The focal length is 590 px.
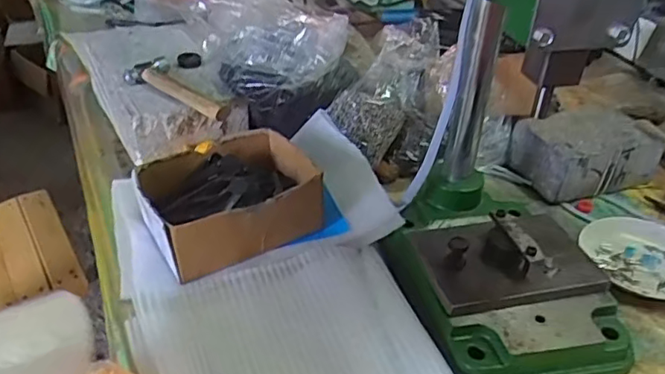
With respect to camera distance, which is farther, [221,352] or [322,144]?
[322,144]

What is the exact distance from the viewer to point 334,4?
40.35 inches

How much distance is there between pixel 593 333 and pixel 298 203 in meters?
0.269

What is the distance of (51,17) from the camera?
3.682 feet

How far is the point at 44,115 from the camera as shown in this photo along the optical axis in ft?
5.670

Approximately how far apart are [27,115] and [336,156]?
141.5 cm

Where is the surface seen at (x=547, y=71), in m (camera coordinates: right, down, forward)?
(0.144, -0.077, 0.398)

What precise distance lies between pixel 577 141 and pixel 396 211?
0.219m

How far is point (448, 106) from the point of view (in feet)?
1.778

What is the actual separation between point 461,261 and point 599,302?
4.57 inches

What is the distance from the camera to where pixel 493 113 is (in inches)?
28.18

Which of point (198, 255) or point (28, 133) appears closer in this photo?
point (198, 255)

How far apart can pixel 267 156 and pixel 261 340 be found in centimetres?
22.0

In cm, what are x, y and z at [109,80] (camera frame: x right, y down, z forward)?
(-27.0, -12.9, 70.5)

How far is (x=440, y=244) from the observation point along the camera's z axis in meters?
0.518

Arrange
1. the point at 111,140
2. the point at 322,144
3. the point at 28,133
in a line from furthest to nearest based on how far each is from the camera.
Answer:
the point at 28,133
the point at 111,140
the point at 322,144

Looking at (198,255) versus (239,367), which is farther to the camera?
(198,255)

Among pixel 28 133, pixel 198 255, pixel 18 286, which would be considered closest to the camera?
pixel 198 255

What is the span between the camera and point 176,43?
774mm

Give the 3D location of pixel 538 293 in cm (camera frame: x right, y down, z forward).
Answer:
(16.9, 8.8, 48.5)

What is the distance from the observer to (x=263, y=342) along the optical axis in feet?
1.603

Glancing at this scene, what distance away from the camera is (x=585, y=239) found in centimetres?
59.9

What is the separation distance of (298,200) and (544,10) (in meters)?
0.262
